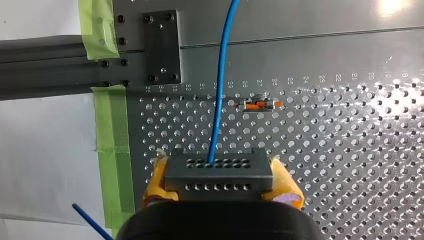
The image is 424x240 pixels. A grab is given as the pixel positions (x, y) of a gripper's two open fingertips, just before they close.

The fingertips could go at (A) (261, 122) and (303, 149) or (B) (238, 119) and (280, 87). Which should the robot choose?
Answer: B

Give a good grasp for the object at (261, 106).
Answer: [[259, 88], [260, 123]]

